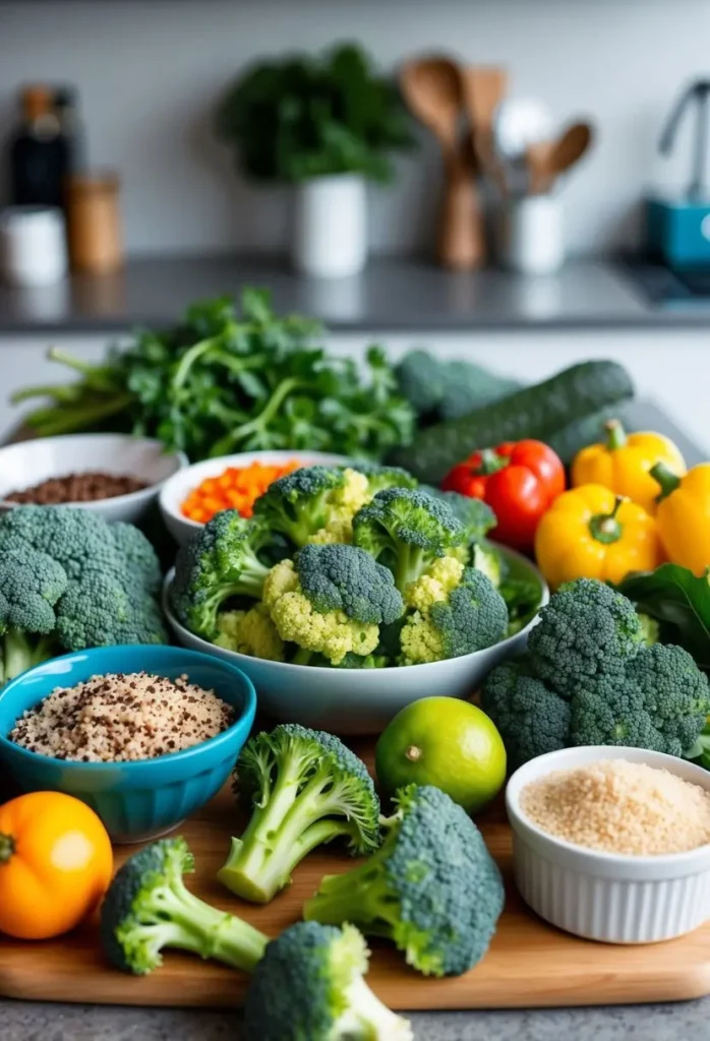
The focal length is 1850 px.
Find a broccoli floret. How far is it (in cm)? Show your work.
Location: (420, 886)
Edges: (310, 920), (491, 858)
Span in pixels = √((491 − 310)² + (920 − 858)²) = 191 px
Real span ≈ 8.5 cm
Depth = focal length × real span / span in pixels = 1850 × 8.5 / 191 = 82.3 cm
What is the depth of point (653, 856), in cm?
82.7
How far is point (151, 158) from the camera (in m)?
2.33
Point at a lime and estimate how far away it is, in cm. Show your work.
Location: (442, 751)
Edges: (380, 736), (505, 767)
Span in pixels = √((505 − 380)² + (767 − 736)²) = 129 px
Real span ≈ 6.3 cm
Depth = focal length × real span / span in pixels = 1850 × 6.3 / 129 = 90.3 cm
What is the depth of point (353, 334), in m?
1.98
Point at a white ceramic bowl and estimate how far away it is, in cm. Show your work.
Location: (357, 687)
Edges: (185, 647), (523, 647)
Span in pixels = 523 − 185 = 338 px
Real span ≈ 17.7 cm
Depth = focal length × real span / span in pixels = 1850 × 17.7 / 338 = 96.9 cm
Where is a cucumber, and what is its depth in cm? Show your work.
Location: (519, 418)
Edges: (396, 464), (629, 376)
Span in pixels = √((629 − 396)² + (464 − 376)²) = 249 px
Real span ≈ 18.2 cm
Depth = focal length × real span / span in pixels = 1850 × 18.2 / 249 = 135.2 cm
